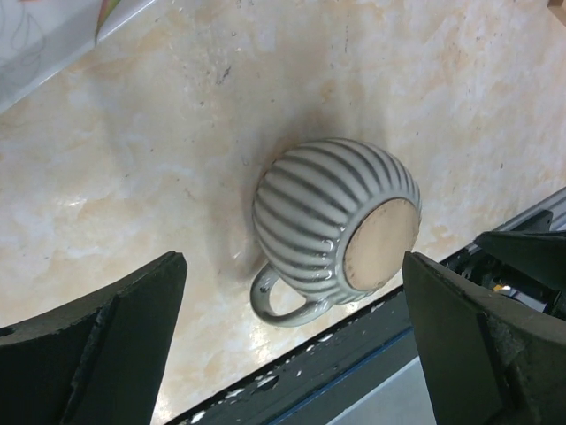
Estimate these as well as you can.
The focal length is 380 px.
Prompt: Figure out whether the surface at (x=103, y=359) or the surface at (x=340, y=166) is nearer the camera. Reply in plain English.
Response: Closer: the surface at (x=103, y=359)

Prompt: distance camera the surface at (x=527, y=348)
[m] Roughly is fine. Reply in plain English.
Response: It's 0.07 m away.

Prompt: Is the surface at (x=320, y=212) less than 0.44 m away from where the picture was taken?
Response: Yes

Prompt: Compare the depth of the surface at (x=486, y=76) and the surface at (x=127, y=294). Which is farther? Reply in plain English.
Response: That would be the surface at (x=486, y=76).

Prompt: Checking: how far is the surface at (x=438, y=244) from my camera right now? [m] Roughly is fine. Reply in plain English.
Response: Close to 0.40 m.

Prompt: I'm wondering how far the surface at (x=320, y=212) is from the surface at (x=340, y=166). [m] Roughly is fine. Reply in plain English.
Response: Around 0.03 m.

